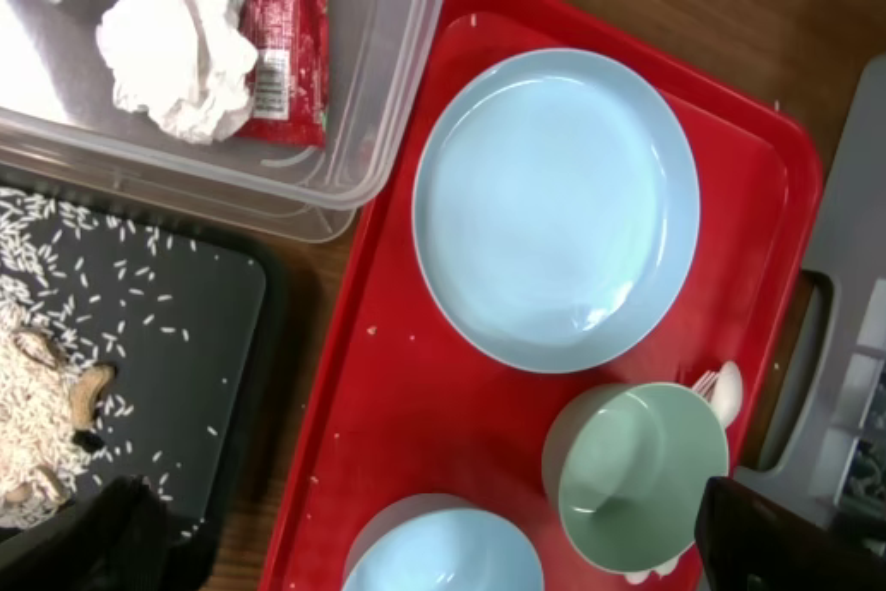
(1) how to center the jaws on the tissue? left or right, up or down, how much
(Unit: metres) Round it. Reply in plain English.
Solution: Move the gripper 0.12 metres to the left and 0.07 metres up.
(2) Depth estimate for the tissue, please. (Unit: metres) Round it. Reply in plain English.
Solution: The tissue sits about 0.25 metres away.
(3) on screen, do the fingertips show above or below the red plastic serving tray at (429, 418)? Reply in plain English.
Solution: The fingertips appear below the red plastic serving tray at (429, 418) in the camera image.
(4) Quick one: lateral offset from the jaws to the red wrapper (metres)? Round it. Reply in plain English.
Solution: For the red wrapper: 0.07 metres to the left.
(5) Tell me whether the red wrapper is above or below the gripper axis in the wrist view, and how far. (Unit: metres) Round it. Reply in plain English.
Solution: Nudge it 0.08 metres up.
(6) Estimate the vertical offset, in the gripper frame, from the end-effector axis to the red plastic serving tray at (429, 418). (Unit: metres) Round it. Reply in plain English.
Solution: For the arm to point straight at the red plastic serving tray at (429, 418), its up/down shift in the gripper's frame is 0.13 metres down.
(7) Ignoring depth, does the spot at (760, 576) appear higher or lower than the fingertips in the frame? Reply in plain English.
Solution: The spot at (760, 576) is lower in the frame.
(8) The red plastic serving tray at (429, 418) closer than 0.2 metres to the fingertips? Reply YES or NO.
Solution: NO
